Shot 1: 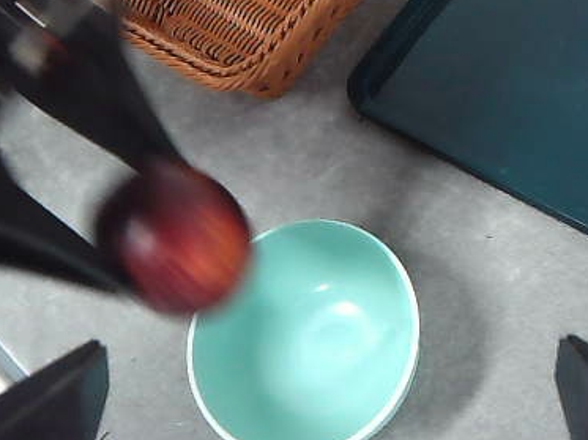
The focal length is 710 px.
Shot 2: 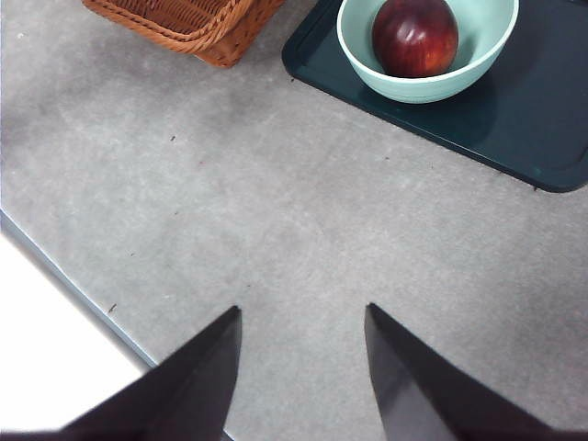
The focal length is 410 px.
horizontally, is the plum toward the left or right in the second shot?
Right

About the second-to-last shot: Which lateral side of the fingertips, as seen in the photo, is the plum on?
Left

